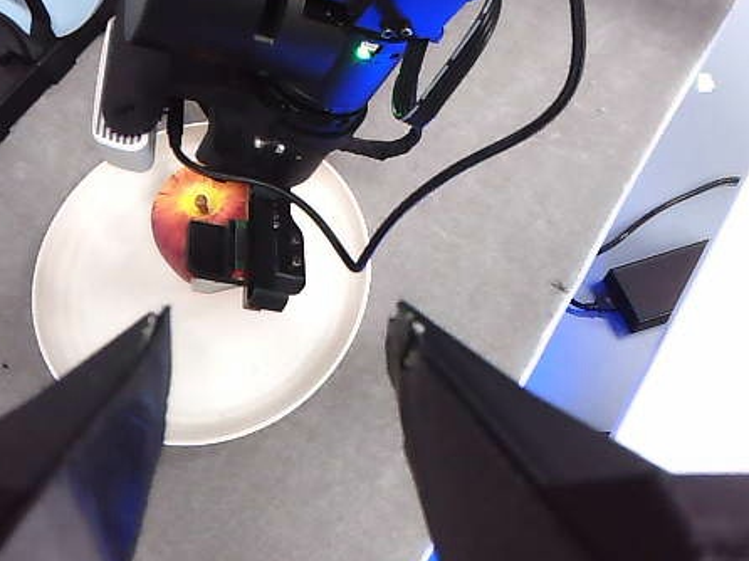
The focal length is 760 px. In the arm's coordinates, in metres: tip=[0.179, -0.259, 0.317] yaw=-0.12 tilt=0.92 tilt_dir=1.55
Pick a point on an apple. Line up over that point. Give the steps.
Apple: at (183, 215)
Going straight down, the gripper lands at: (363, 542)
Gap right in the picture ≈ -0.077 m
Gap up in the picture ≈ 0.141 m
Picture right, in the arm's axes = (cos(yaw), sin(yaw)) = (cos(-0.12), sin(-0.12)) = (0.993, -0.120)
Picture up, in the arm's axes = (-sin(yaw), cos(yaw)) = (0.120, 0.993)
Move = gap right * picture right + gap up * picture up = -0.077 * (0.993, -0.120) + 0.141 * (0.120, 0.993) = (-0.060, 0.149) m
Target = tip + move = (0.179, -0.259) + (-0.060, 0.149) = (0.119, -0.110) m
Distance to move = sqrt((-0.060)^2 + 0.149^2) = 0.161 m
Lined up before the move (within 0.02 m)? 0.161 >= 0.02, so no
